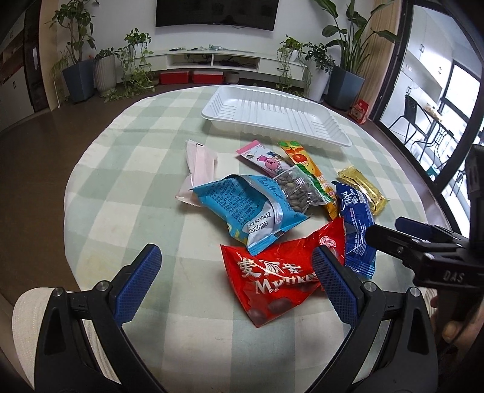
Find the distance between the empty white tray and the camera. Report lengths in cm. Round it. Use a full sentence. From the lens, the empty white tray is about 43cm away.
What's the light blue bag's width in cm? Round it. Use a full sentence. The real-world width of the light blue bag is close to 8cm.
nearer the camera? the light blue bag or the pale pink wrapper
Use a full sentence. Between the light blue bag and the pale pink wrapper, the one more in the foreground is the light blue bag.
Which would the camera see as farther away: the pink packet at column 264, row 157 or the seed packet at column 300, row 190? Use a full sentence. Comparing the pink packet at column 264, row 157 with the seed packet at column 300, row 190, the object at greater depth is the pink packet.
